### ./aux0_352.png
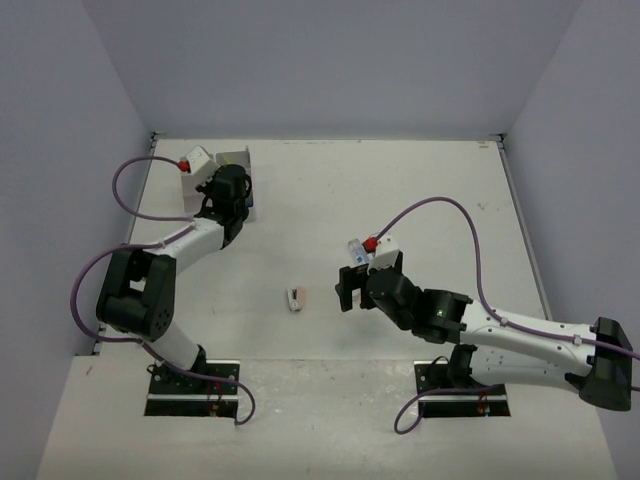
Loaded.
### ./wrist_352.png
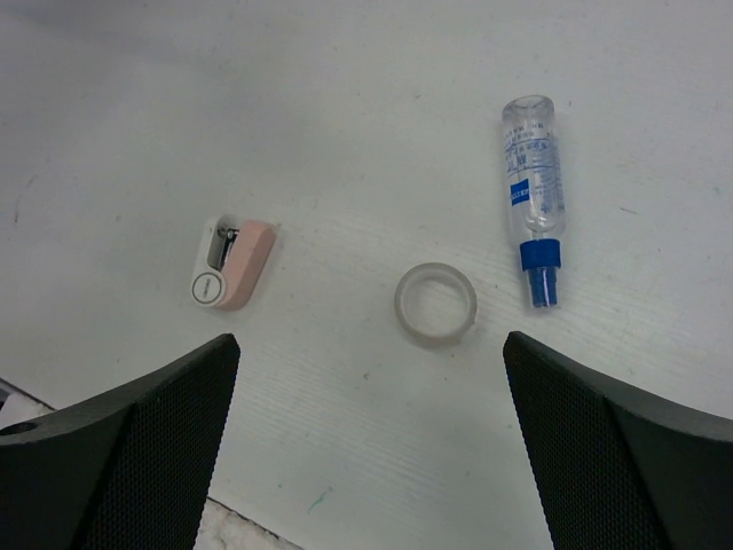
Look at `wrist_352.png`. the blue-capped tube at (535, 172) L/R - right
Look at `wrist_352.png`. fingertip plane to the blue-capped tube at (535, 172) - 13.7 cm
